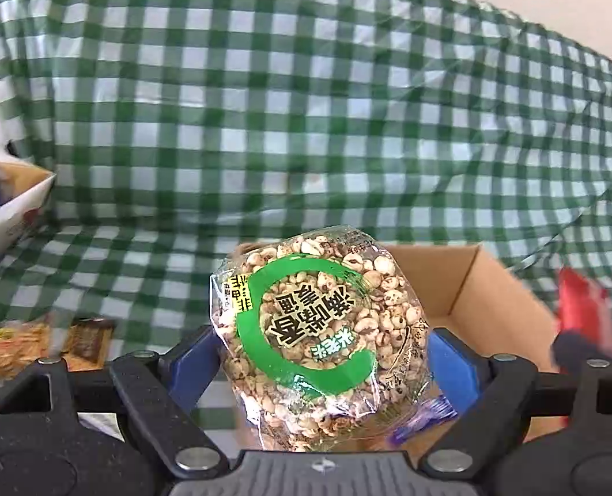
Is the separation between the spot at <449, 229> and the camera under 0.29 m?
No.
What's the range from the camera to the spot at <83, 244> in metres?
0.550 m.
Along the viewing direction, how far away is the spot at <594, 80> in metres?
0.712 m.
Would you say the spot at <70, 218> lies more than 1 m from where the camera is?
No.
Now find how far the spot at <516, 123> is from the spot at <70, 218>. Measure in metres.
0.755 m.
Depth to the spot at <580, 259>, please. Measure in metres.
0.736 m.
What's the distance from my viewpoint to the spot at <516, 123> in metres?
0.681 m.
